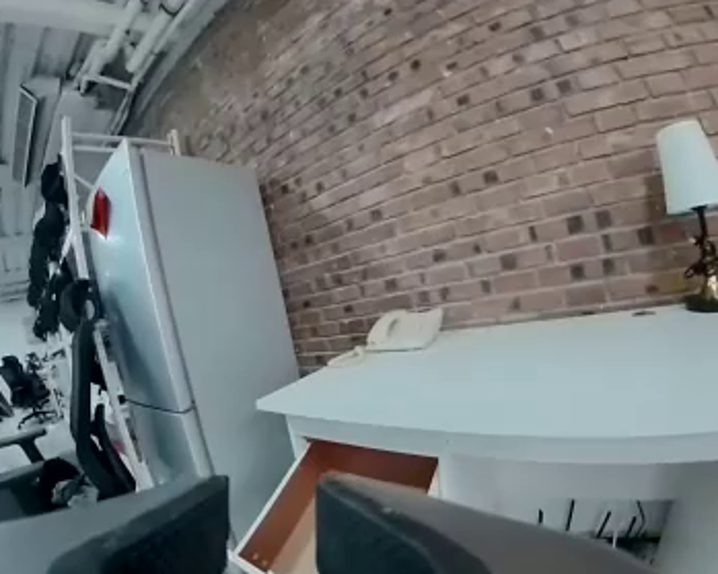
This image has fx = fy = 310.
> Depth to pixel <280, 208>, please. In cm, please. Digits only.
122.0
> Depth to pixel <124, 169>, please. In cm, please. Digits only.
71.8
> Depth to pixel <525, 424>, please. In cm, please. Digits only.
33.5
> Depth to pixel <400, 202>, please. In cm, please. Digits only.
99.3
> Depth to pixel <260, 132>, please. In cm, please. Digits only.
122.7
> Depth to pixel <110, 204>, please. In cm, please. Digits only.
78.3
